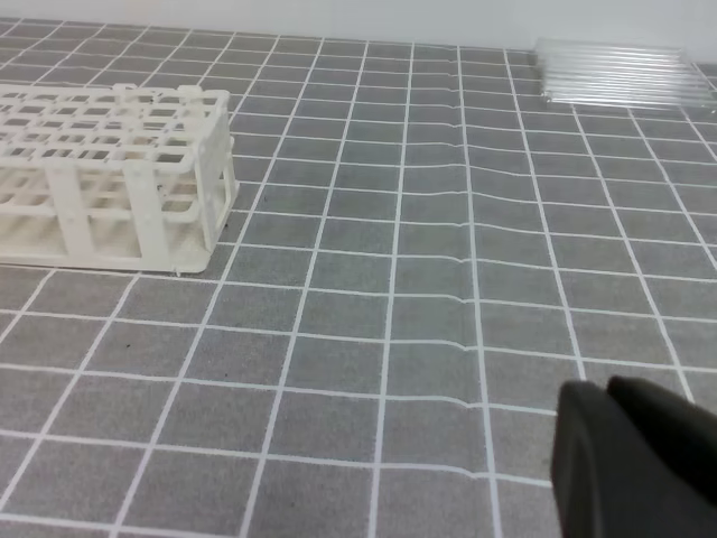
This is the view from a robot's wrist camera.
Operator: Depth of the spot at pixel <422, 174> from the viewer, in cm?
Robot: About 47.5 cm.
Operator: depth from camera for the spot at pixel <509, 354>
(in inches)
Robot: About 13.0 in.
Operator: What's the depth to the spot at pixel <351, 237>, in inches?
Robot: About 16.1 in.
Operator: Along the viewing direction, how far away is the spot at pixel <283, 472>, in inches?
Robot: About 10.7 in.
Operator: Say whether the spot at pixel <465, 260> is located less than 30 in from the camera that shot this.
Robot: Yes.
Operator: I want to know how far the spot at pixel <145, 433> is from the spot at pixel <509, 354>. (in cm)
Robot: About 17.2 cm.
